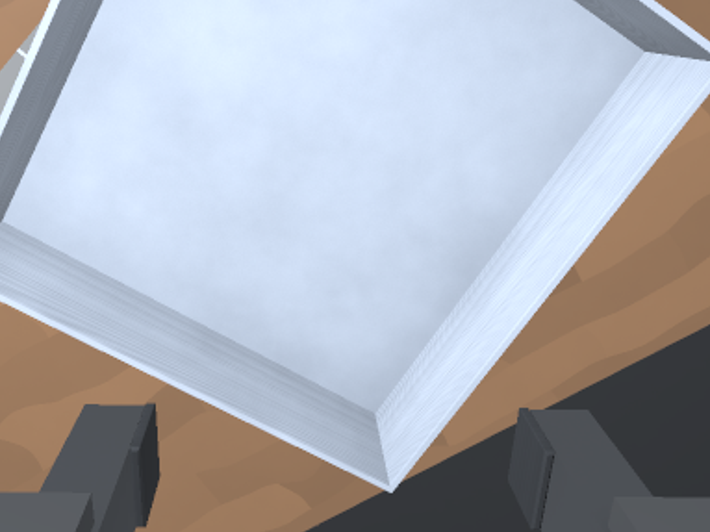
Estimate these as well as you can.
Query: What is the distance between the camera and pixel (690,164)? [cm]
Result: Pixel (690,164) has a depth from the camera of 45.5 cm.
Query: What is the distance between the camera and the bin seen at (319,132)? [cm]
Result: The bin seen at (319,132) has a depth from the camera of 42.3 cm.
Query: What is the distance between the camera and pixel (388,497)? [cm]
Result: Pixel (388,497) has a depth from the camera of 132.3 cm.
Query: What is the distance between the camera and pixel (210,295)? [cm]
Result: Pixel (210,295) has a depth from the camera of 45.4 cm.
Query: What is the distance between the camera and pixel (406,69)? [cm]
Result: Pixel (406,69) has a depth from the camera of 41.5 cm.
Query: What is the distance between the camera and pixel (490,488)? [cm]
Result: Pixel (490,488) has a depth from the camera of 133.5 cm.
